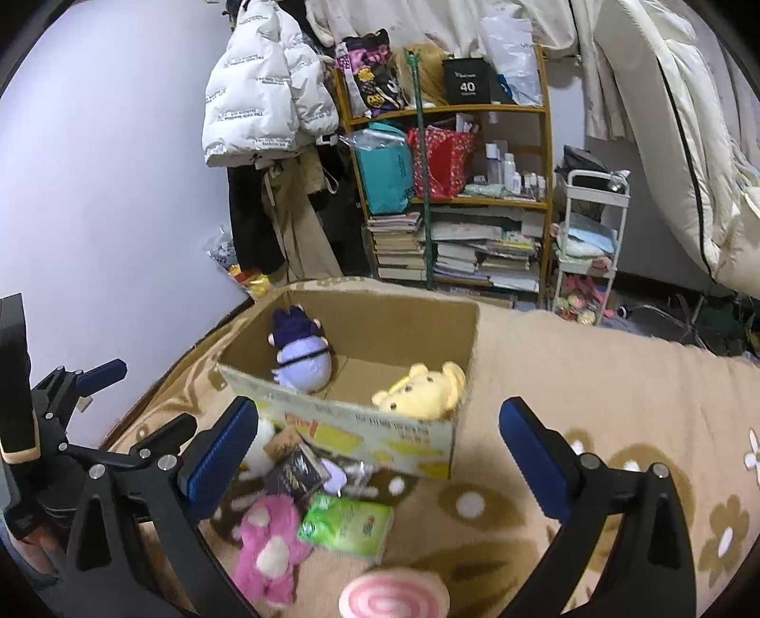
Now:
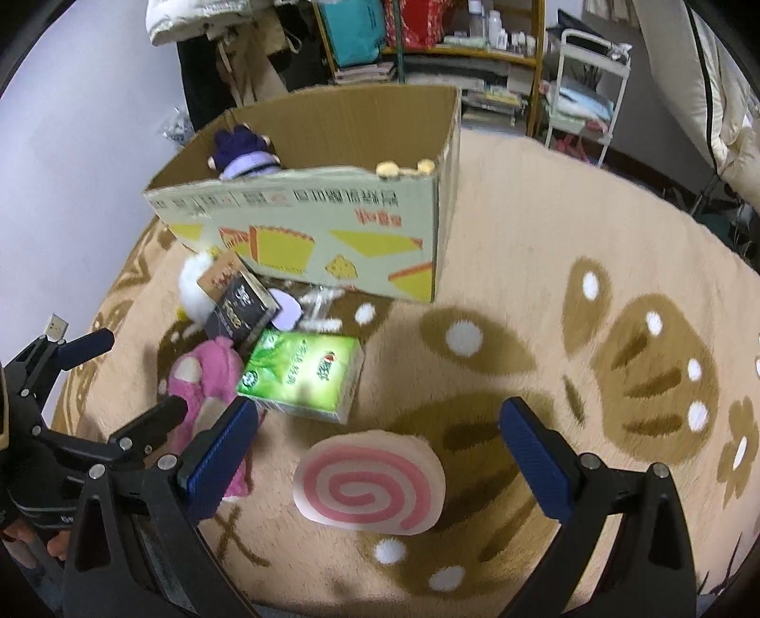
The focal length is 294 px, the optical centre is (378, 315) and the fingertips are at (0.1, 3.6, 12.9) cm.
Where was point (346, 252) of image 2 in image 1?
[387, 449]
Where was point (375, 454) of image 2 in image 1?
[401, 584]
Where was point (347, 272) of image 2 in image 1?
[386, 458]
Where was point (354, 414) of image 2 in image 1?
[385, 555]
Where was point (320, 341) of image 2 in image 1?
[363, 506]
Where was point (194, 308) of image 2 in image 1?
[256, 463]
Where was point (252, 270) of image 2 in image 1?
[307, 443]
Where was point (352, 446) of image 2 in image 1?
[384, 578]
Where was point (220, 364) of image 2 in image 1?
[284, 515]
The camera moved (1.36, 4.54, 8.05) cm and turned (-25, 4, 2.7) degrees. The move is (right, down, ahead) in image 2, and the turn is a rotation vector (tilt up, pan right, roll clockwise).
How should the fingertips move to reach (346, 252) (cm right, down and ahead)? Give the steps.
Match in image 1: (387, 449)
Lens distortion: too large to triangulate
Estimated depth ≈ 18.2 cm
Right of the camera = (x − centre x) × depth ÷ focal length = (346 − 378) × 18.2 ÷ 294 = -2.0 cm
Down from the camera = (y − centre y) × depth ÷ focal length = (252 − 315) × 18.2 ÷ 294 = -3.9 cm
From the fingertips = (right, down, depth) − fingertips = (-2.0, -3.9, 18.2) − (0.1, 3.6, 12.9) = (-2.1, -7.5, 5.3) cm
Between the fingers? no
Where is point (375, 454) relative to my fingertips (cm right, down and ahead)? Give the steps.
Match in image 1: (401, 584)
Lens distortion: too large to triangulate
Estimated depth ≈ 13.1 cm
Right of the camera ≈ -0.2 cm
Down from the camera ≈ 6.7 cm
From the fingertips = (right, down, depth) − fingertips = (-0.2, 6.7, 13.1) − (0.1, 3.6, 12.9) = (-0.3, 3.1, 0.2) cm
Between the fingers? no
